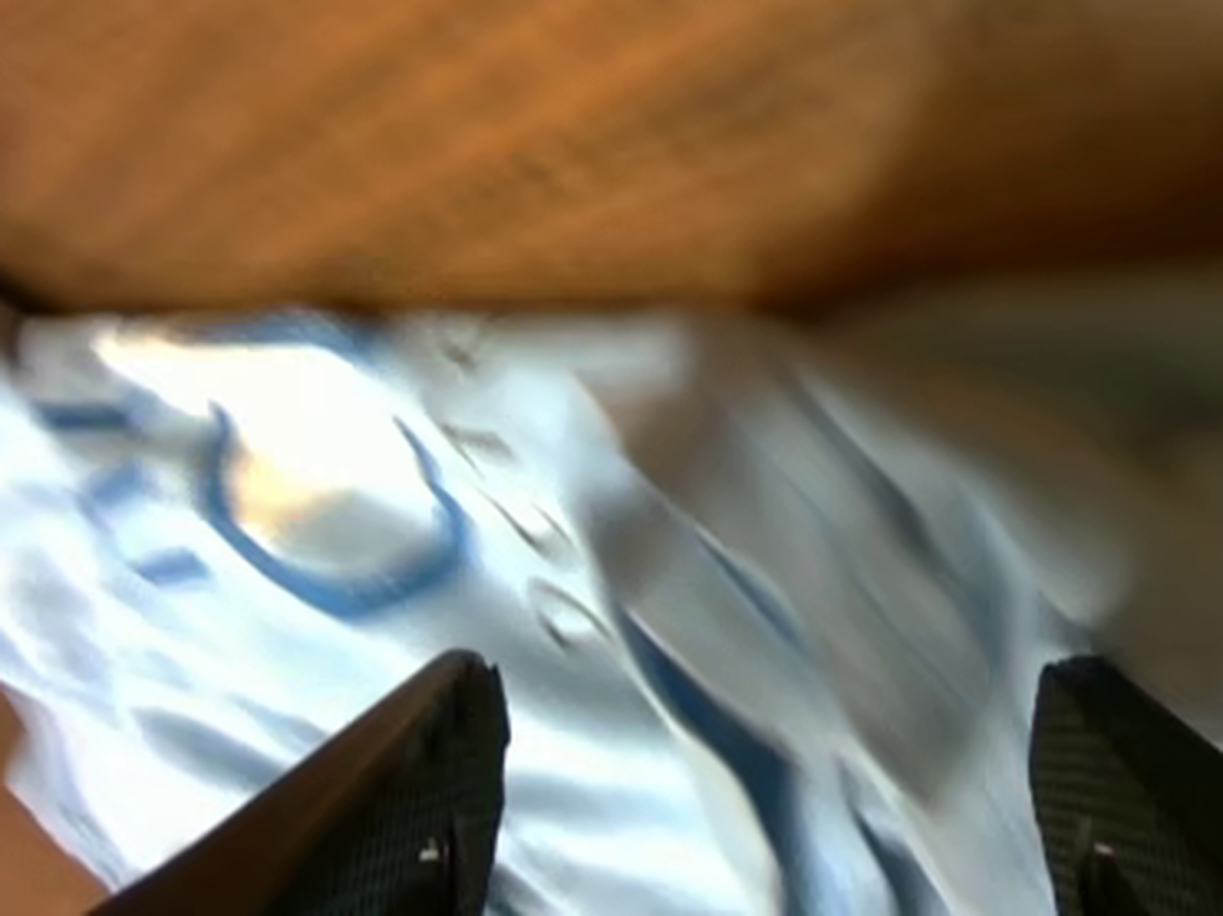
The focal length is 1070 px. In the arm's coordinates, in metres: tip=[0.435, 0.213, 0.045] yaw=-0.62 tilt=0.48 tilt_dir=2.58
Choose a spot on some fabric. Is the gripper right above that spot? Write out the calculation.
Fabric: pixel (769, 538)
Going straight down, the gripper lands at: (919, 484)
Gap right in the picture ≈ -0.019 m
Gap up in the picture ≈ -0.015 m
Picture right, in the arm's axes = (cos(yaw), sin(yaw)) = (cos(-0.62), sin(-0.62)) = (0.814, -0.581)
Picture up, in the arm's axes = (-sin(yaw), cos(yaw)) = (0.581, 0.814)
Move = gap right · picture right + gap up · picture up = -0.019 · (0.814, -0.581) + (-0.015) · (0.581, 0.814) = (-0.024, -0.001) m
New position = tip + move = (0.435, 0.213) + (-0.024, -0.001) = (0.411, 0.212) m
Distance to move = √((-0.024)² + (-0.001)²) = 0.024 m
Lined up (within 0.02 m)? 0.024 ≥ 0.02, so no
